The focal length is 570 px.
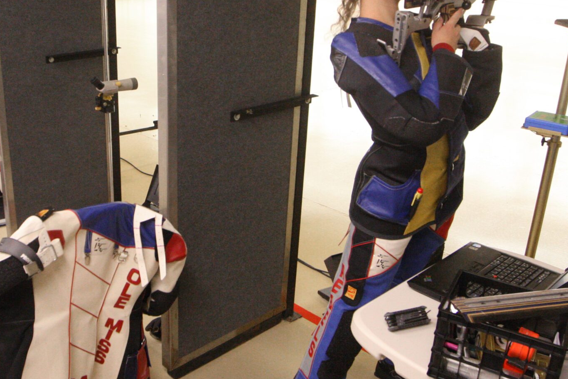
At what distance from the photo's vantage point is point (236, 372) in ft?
6.62

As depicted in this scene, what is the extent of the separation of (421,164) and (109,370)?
1.07m

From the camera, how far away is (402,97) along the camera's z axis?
1.35 metres

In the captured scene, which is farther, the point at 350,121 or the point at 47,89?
the point at 350,121

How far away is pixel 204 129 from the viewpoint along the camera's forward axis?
168 cm

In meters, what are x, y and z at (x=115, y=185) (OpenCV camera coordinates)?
(-0.85, -0.02, 2.77)

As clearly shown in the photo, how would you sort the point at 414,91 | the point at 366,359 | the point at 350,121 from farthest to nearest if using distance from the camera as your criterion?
the point at 350,121 → the point at 366,359 → the point at 414,91

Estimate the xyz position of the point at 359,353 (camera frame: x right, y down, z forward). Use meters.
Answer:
(0.23, 0.51, 1.87)

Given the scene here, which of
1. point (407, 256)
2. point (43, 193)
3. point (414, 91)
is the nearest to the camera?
point (414, 91)

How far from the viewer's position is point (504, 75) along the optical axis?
22.1ft

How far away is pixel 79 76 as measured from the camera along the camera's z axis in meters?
2.55

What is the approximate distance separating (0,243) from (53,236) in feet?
0.43

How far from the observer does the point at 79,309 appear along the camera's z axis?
5.11ft

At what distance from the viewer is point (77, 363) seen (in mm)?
1608

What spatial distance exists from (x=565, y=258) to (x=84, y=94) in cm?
246

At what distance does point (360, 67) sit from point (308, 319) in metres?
1.25

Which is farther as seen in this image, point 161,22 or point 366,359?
point 366,359

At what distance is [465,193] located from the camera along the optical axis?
3586 millimetres

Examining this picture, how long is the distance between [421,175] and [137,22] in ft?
29.1

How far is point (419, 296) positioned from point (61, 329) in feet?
3.06

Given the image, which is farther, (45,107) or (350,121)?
(350,121)

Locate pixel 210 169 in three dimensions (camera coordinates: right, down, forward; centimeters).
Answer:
(-23, -6, 175)

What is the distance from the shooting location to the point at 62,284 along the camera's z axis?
59.1 inches
